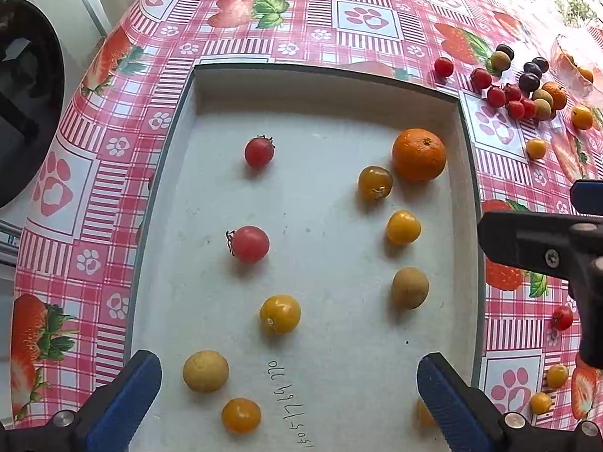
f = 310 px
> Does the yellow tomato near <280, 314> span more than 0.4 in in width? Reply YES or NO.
YES
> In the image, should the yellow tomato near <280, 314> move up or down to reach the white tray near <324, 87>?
up
